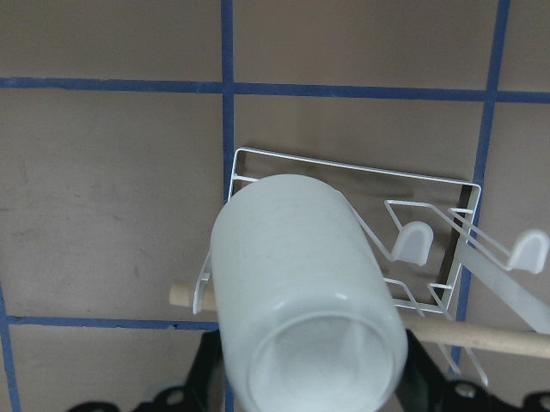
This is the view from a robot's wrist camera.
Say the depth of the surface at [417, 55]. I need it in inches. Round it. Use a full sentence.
The estimated depth of the surface at [417, 55] from the camera is 14 in.
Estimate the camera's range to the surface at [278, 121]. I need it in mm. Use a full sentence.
In camera coordinates, the surface at [278, 121] has a depth of 364 mm.
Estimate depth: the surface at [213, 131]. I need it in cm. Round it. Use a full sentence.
Seen from the camera, the surface at [213, 131] lies at a depth of 37 cm.
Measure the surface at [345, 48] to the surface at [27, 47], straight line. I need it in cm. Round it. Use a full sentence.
The straight-line distance between the surface at [345, 48] and the surface at [27, 47] is 28 cm.
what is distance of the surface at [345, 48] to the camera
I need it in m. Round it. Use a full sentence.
From the viewpoint of this photo, the surface at [345, 48] is 0.35 m away.
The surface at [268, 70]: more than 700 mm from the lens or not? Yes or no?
no
